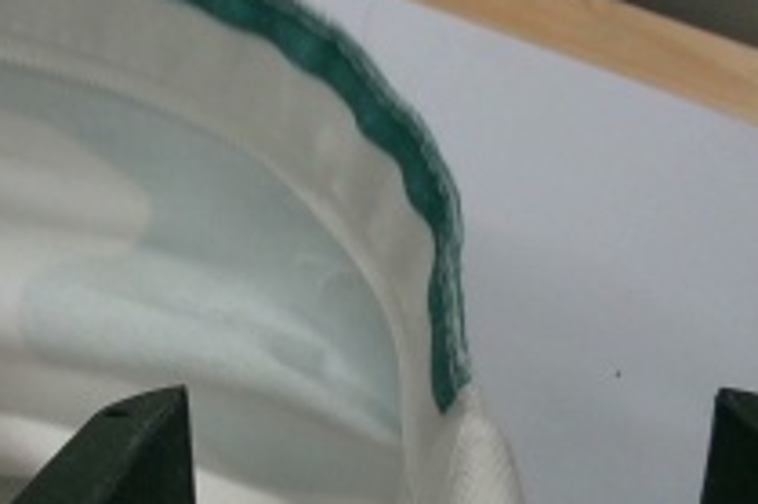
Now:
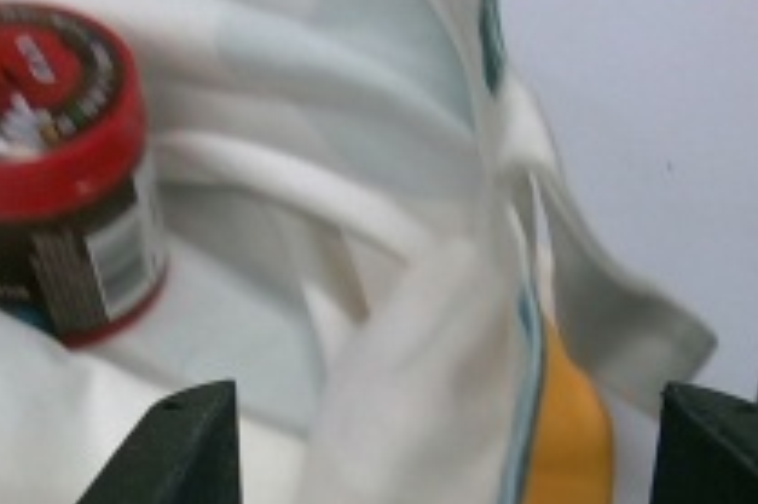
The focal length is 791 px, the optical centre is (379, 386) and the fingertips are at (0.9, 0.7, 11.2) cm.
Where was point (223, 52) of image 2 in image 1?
[28, 341]
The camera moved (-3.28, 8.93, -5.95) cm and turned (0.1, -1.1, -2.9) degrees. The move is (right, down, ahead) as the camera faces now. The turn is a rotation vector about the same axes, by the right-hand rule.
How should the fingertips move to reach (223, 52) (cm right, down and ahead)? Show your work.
Same point in image 1: (28, 341)
Lens distortion: small
Corrected for the turn = (28, 341) rotated by (-0.1, 1.1, 2.9) degrees = (49, 326)
Parallax in y = 326 - 52 = 274 px
Pixels from centre = 326 - 386 = -60 px
Depth = (focal length * move down - pixels from centre * move ahead) / parallax = (791 * 8.93 - (-60) * (-5.95)) / 274 = (7063.63 - 357) / 274 = 6706.63 / 274 = 24.5 cm
Right of the camera = (x - centre x) * depth / focal length = (223 - 379) * 24.5 / 791 = -4.8 cm
Down from the camera = (y - centre y) * depth / focal length = (52 - 386) * 24.5 / 791 = -10.3 cm
From the fingertips = (right, down, depth) - fingertips = (-4.8, -10.3, 24.5) - (0.9, 0.7, 11.2) = (-5.7, -11.0, 13.3) cm
If I closed now, would that point be between the fingertips? no
